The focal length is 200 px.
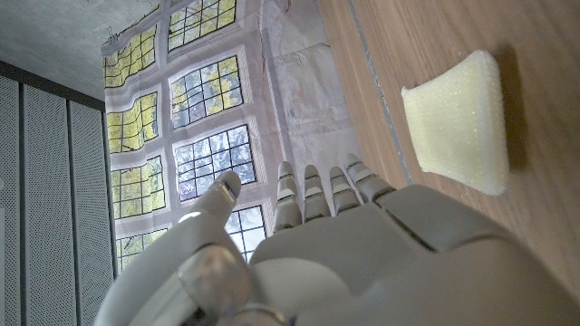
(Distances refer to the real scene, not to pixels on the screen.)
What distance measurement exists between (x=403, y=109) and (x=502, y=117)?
0.143 metres

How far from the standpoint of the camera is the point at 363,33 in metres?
0.307

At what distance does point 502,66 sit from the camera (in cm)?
11.3

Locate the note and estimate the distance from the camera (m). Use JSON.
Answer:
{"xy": [458, 122], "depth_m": 0.126}

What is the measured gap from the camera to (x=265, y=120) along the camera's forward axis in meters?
0.604

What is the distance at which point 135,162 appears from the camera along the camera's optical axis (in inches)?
29.69

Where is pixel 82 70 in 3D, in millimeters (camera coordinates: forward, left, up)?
(1163, 1174, 521)

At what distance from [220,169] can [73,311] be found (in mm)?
1193

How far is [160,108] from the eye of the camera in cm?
71.8

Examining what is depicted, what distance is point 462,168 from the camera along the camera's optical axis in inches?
5.20

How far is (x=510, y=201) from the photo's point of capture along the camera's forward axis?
12.9cm

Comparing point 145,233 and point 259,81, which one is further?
point 145,233

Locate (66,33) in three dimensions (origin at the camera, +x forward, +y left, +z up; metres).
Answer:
(0.984, 1.067, 0.603)

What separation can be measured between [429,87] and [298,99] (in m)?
0.467

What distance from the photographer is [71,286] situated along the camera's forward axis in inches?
41.47

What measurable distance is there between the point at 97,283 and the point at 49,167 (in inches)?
25.53

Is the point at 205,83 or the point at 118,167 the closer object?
the point at 205,83
